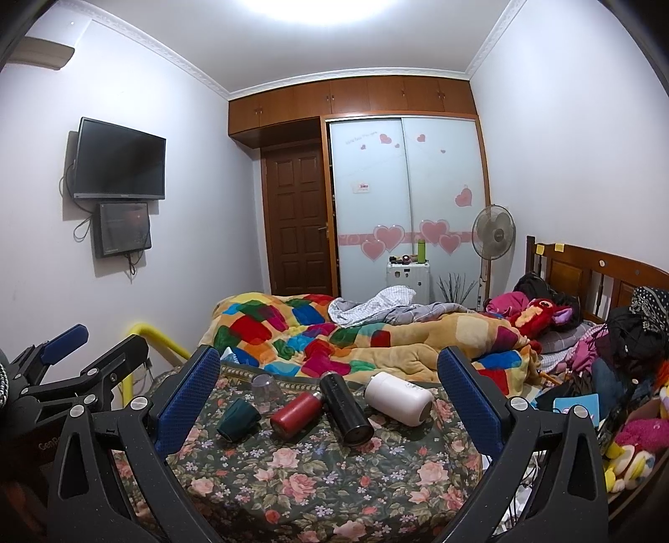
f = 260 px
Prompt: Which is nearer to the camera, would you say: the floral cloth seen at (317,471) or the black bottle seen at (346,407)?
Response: The floral cloth, I think.

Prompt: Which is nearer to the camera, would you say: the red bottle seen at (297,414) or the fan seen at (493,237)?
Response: The red bottle, I think.

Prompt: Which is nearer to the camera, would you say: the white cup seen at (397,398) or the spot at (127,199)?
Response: The white cup seen at (397,398), I think.

